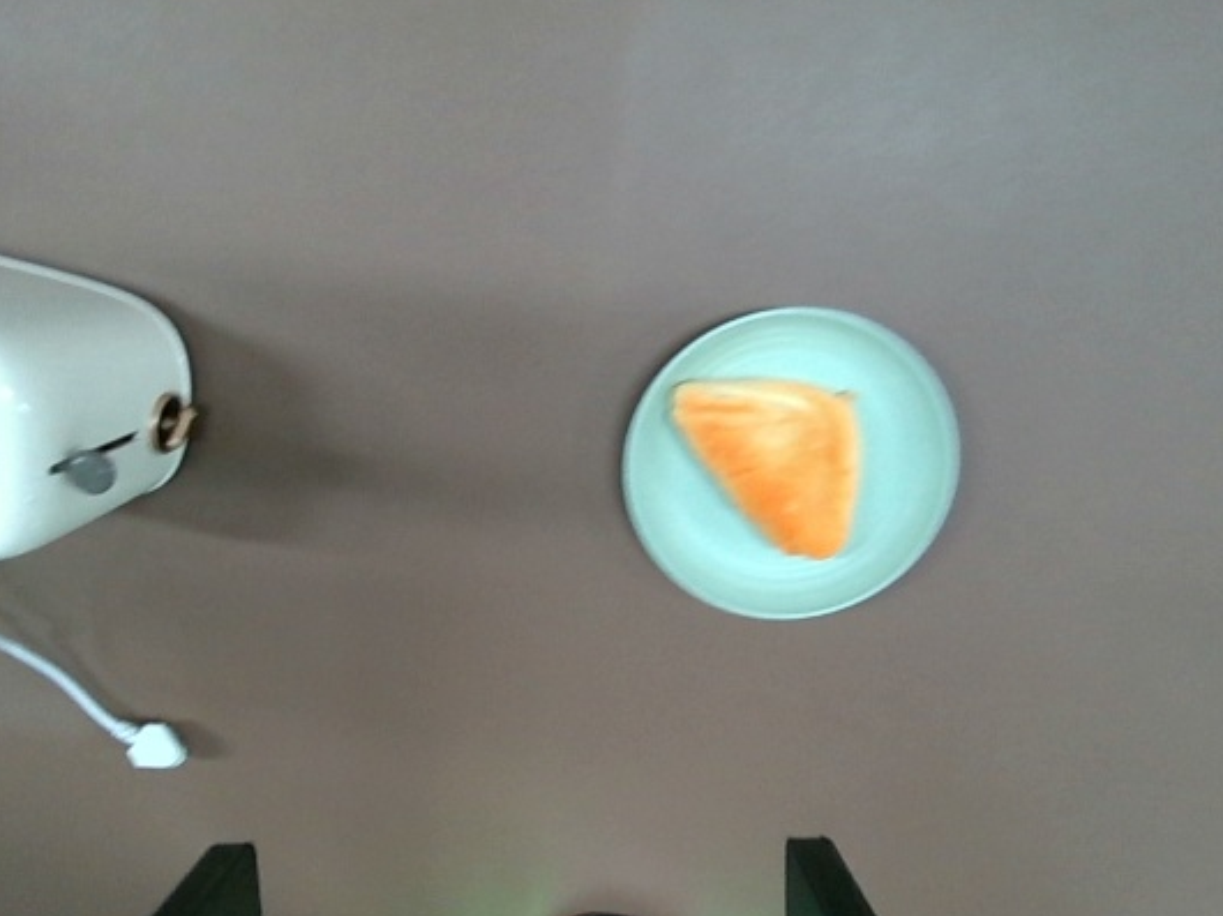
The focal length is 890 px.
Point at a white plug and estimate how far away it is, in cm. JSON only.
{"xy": [158, 748], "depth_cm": 66.8}
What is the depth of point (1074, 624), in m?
0.585
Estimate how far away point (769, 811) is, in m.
0.657
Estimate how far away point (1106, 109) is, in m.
0.483
